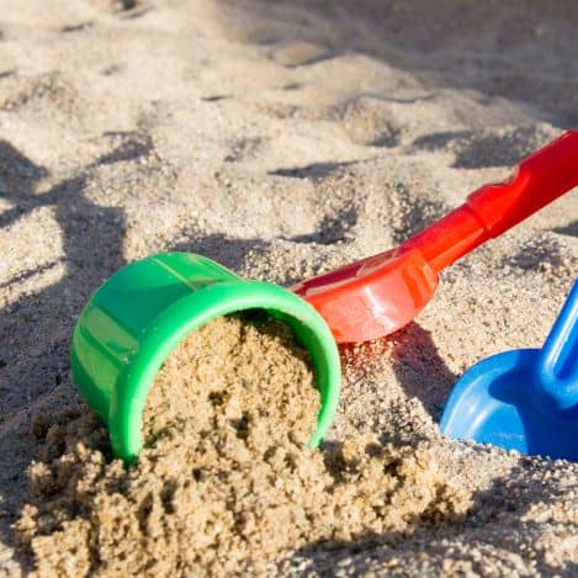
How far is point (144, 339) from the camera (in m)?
0.57
